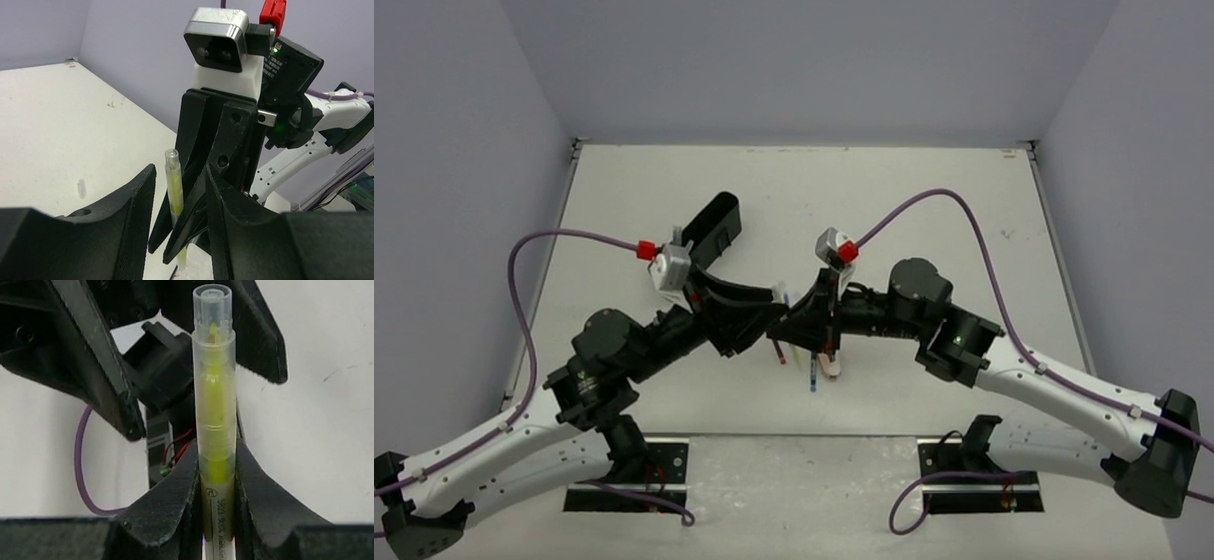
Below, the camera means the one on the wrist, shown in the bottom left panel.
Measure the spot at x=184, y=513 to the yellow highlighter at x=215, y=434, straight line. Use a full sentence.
Measured in 3D, the distance from the spot at x=184, y=513 to the yellow highlighter at x=215, y=434 is 2.2 cm.
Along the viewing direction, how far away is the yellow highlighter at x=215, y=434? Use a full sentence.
From the viewpoint of this photo, the yellow highlighter at x=215, y=434 is 10.0 cm away.
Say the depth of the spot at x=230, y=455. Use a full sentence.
The distance from the camera to the spot at x=230, y=455 comes out to 10.6 cm.
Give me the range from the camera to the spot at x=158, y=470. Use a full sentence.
Seen from the camera, the spot at x=158, y=470 lies at a depth of 53.7 cm.
